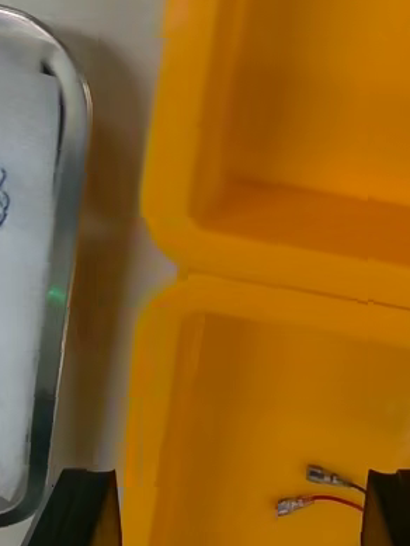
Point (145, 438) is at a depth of 0.23 m.
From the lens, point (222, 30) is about 0.17 m away.
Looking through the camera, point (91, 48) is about 0.24 m away.
